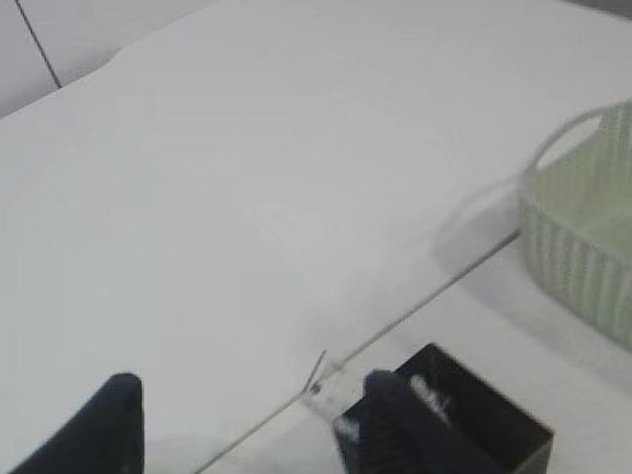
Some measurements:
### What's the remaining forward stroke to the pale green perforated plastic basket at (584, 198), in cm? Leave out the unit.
35.8

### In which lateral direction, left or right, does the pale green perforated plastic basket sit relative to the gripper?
right

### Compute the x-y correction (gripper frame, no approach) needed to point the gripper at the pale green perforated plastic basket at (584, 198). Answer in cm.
right by 25.4 / down by 6.1

